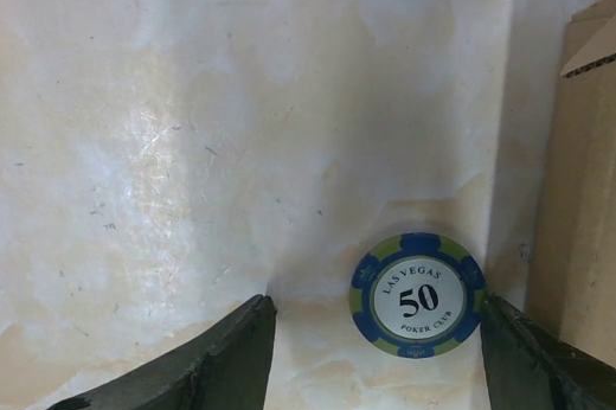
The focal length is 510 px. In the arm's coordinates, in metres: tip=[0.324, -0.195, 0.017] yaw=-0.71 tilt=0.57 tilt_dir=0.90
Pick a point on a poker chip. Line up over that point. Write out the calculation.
Poker chip: pixel (418, 286)
Where the gripper would land: (376, 309)
Gap right in the picture ≈ 0.012 m
Gap up in the picture ≈ 0.008 m
Picture right, in the arm's axes = (cos(yaw), sin(yaw)) = (cos(-0.71), sin(-0.71)) = (0.758, -0.652)
Picture up, in the arm's axes = (-sin(yaw), cos(yaw)) = (0.652, 0.758)
Move = gap right × picture right + gap up × picture up = 0.012 × (0.758, -0.652) + 0.008 × (0.652, 0.758) = (0.014, -0.002) m
New position = tip + move = (0.324, -0.195) + (0.014, -0.002) = (0.338, -0.197) m
Distance to move = √(0.014² + (-0.002)²) = 0.014 m
Lined up before the move (within 0.02 m)? 0.014 < 0.02, so yes
